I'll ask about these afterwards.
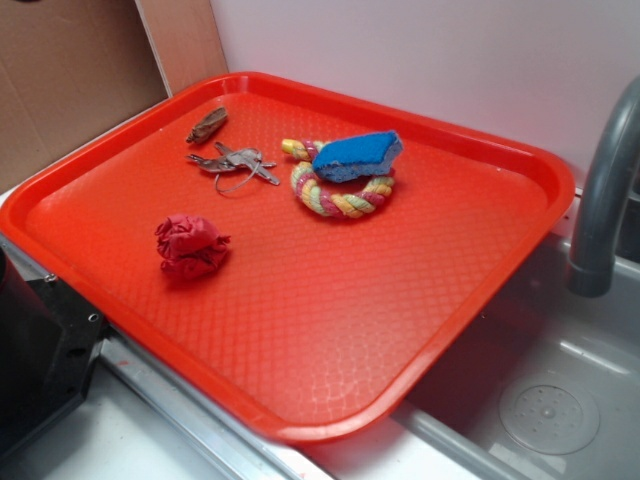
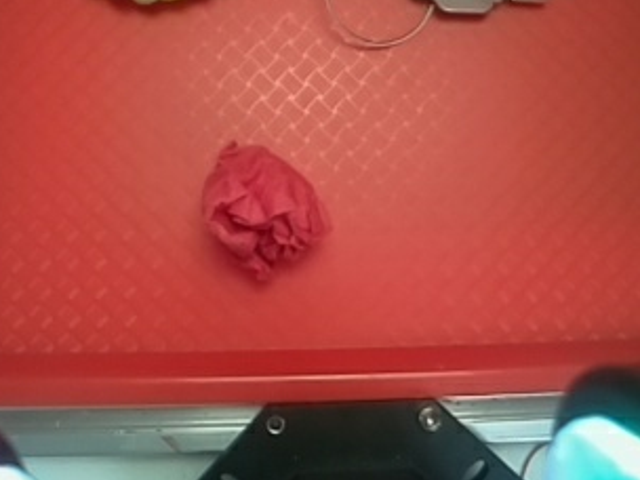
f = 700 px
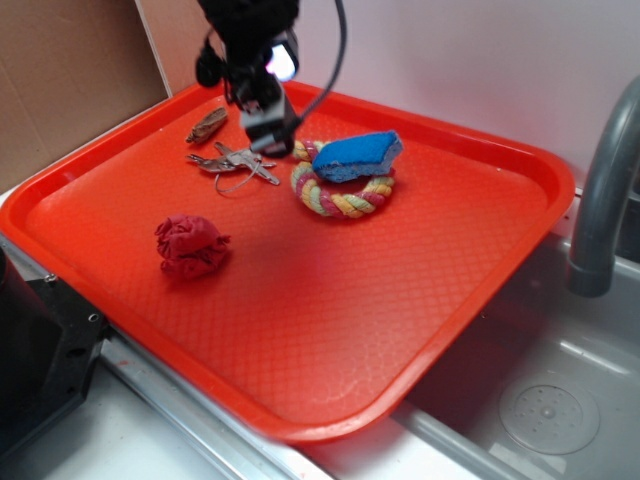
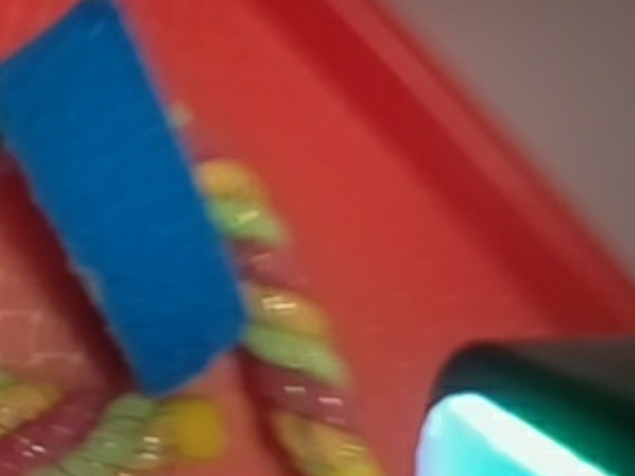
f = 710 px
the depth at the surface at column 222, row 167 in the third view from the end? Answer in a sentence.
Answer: From the lens, the surface at column 222, row 167 in the third view from the end is about 25.6 centimetres away.
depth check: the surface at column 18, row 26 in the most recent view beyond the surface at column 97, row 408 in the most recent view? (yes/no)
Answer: Yes
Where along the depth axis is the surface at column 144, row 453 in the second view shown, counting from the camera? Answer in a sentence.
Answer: The surface at column 144, row 453 in the second view shown appears at a camera distance of 28.2 centimetres.
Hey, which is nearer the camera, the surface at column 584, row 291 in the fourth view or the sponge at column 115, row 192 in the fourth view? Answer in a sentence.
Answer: Between the sponge at column 115, row 192 in the fourth view and the surface at column 584, row 291 in the fourth view, the nearer to the camera turns out to be the sponge at column 115, row 192 in the fourth view.
